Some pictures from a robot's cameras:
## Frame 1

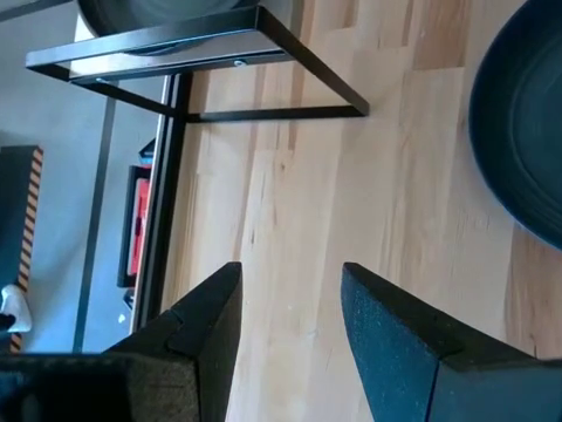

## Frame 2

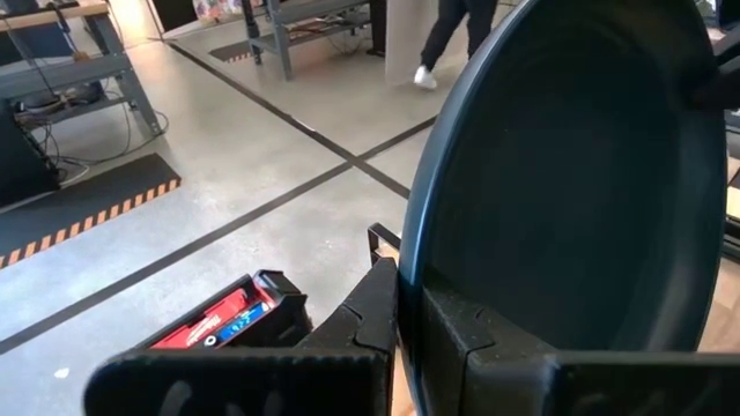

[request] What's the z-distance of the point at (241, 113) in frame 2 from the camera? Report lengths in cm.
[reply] It's 290.0 centimeters away.
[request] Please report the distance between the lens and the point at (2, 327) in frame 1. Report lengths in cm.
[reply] 197.9 centimeters, roughly.
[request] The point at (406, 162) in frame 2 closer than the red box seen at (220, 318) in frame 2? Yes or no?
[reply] No
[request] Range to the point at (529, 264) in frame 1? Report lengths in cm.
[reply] Depth: 26.4 centimeters.
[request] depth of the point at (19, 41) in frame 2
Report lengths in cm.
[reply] It's 204.0 centimeters away.
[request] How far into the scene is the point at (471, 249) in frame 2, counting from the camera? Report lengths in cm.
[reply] It's roughly 13.1 centimeters from the lens.
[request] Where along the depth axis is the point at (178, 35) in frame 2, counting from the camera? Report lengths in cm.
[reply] I'd say 460.0 centimeters.
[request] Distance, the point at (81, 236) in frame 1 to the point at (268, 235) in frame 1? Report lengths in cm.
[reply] approx 181.0 centimeters
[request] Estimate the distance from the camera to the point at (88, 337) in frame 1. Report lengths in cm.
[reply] Approximately 177.8 centimeters.
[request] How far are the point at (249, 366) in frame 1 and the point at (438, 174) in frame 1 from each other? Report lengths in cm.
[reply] It's about 24.1 centimeters.
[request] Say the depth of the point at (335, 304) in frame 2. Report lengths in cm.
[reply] Maybe 151.9 centimeters.
